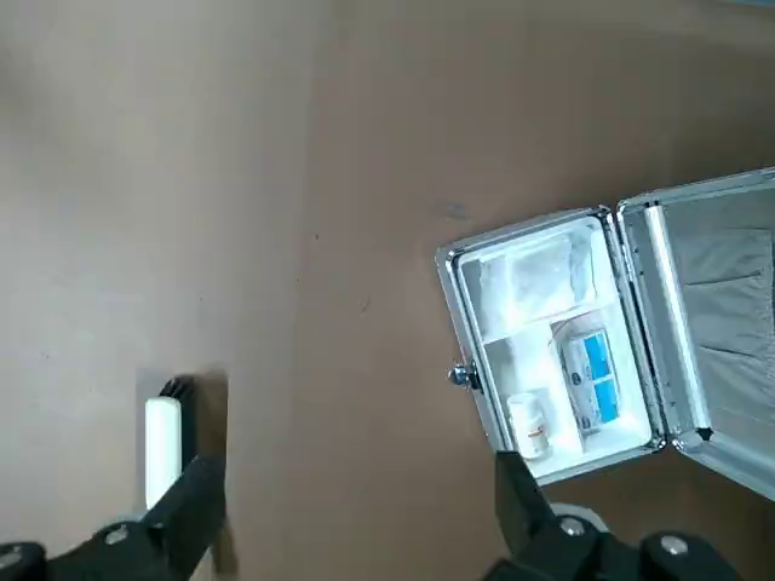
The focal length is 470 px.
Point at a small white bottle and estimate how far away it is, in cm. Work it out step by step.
Location: (528, 423)
Edges: (521, 394), (536, 458)
Apparent size = sqrt((536 - 521)^2 + (458 - 394)^2) = 66 px
True size ≈ 6.5 cm
Depth = focal length * true size / apparent size = 470 * 6.5 / 66 = 46.3 cm
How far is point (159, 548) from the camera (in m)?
0.10
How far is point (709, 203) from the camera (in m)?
0.37
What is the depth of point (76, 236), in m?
0.54
